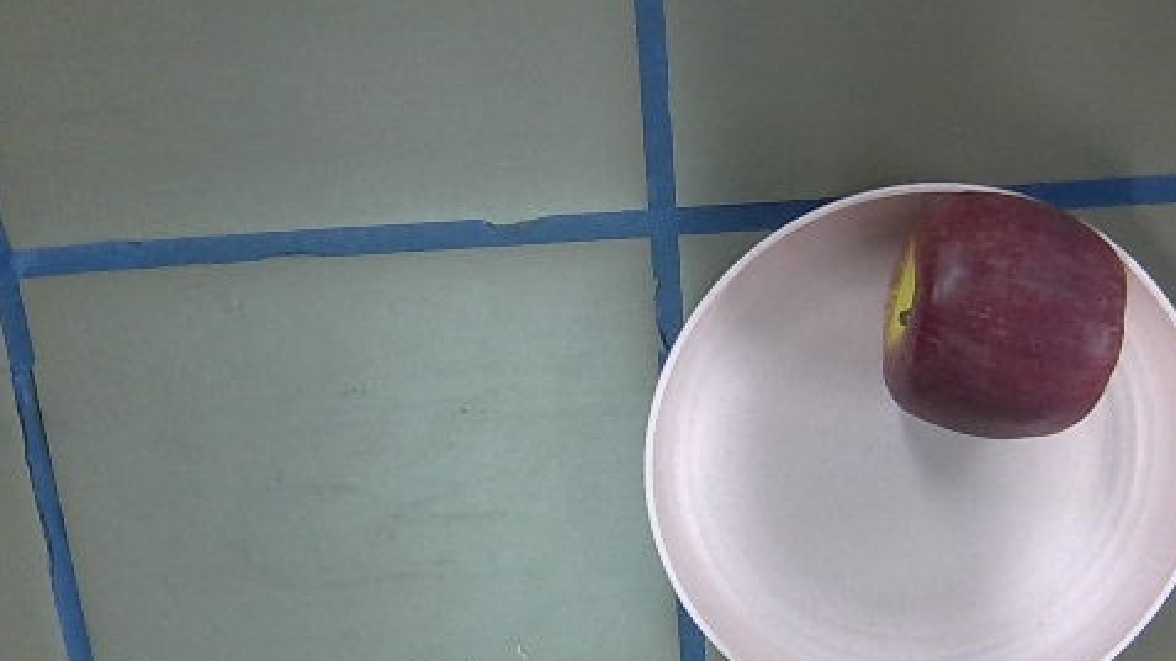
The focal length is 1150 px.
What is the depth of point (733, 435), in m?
0.420
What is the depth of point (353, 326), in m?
0.418
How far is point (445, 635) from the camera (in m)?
0.447
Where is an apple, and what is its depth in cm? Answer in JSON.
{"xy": [1007, 289], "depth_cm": 33.7}
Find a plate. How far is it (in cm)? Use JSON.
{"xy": [903, 573], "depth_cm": 43.6}
